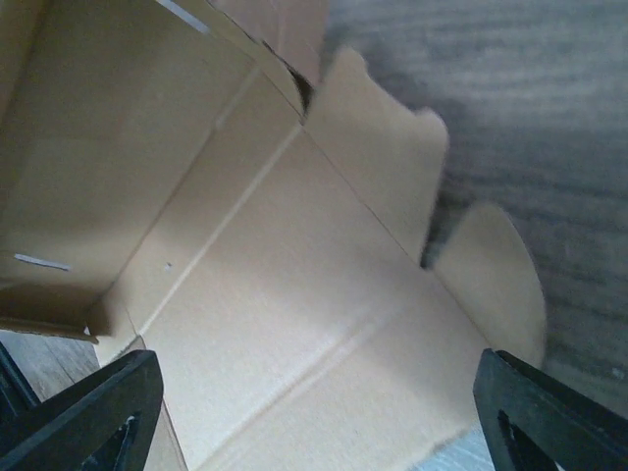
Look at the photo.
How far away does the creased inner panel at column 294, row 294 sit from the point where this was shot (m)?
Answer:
About 0.175 m.
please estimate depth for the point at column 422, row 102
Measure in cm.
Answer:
About 14.6 cm.
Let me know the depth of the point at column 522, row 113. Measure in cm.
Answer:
About 12.4 cm.
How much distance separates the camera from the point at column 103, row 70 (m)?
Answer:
About 0.170 m.
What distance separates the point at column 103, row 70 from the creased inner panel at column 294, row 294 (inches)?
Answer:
About 5.2 in.
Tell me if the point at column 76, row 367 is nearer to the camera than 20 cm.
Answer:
No.
